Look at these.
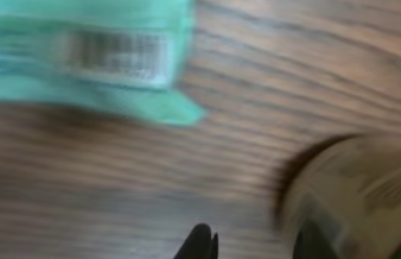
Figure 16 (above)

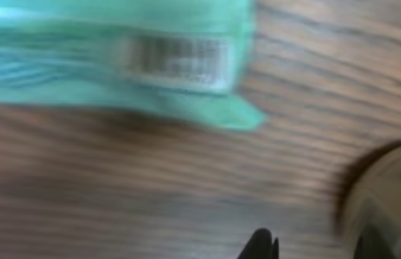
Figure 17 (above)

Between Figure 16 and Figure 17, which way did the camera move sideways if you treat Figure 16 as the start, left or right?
left

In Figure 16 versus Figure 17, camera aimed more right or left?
right

